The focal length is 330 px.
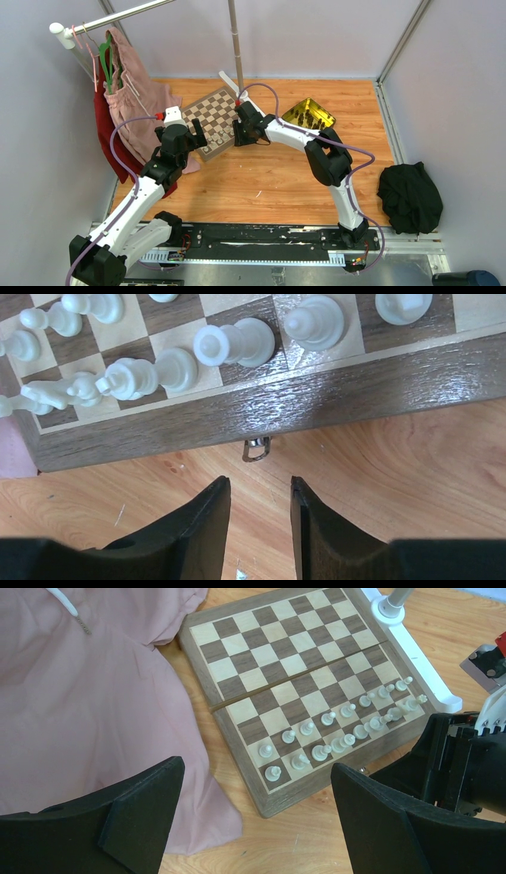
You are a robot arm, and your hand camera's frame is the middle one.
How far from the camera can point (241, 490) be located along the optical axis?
0.613 ft

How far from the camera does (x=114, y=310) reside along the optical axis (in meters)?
0.150

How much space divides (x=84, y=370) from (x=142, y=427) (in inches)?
1.65

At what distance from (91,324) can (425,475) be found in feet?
0.572

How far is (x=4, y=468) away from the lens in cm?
23.8

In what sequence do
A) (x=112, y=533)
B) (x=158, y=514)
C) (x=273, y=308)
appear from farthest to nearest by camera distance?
1. (x=112, y=533)
2. (x=158, y=514)
3. (x=273, y=308)

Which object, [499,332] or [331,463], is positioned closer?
[499,332]

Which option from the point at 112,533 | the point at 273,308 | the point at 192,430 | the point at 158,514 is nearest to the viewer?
the point at 273,308

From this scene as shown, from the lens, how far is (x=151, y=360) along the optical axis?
0.510 ft

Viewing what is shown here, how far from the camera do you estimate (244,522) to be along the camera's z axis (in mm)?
192

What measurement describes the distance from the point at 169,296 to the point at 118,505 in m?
0.149

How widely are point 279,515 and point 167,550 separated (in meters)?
0.119

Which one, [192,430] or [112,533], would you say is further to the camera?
[112,533]

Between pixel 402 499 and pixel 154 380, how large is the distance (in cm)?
12.4

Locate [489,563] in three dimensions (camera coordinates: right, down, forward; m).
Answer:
(0.024, 0.013, 0.031)

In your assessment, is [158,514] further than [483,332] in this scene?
Yes

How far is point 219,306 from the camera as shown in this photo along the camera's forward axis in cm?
13.6

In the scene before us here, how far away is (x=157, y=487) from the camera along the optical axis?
0.210 metres

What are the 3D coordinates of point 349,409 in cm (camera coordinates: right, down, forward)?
(3.9, -1.1, 12.8)

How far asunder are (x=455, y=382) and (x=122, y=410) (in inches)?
5.92

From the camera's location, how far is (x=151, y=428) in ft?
0.548

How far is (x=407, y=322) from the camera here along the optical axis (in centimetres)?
10.8

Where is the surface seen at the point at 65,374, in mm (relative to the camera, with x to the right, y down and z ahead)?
(-98, -33, 177)
